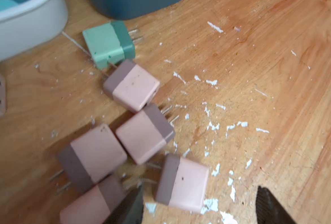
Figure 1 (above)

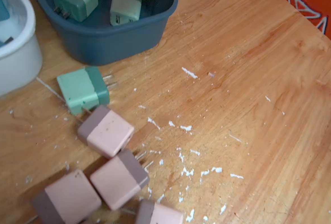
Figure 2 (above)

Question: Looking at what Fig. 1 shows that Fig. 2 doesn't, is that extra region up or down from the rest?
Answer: Down.

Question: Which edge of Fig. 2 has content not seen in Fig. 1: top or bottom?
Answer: Top.

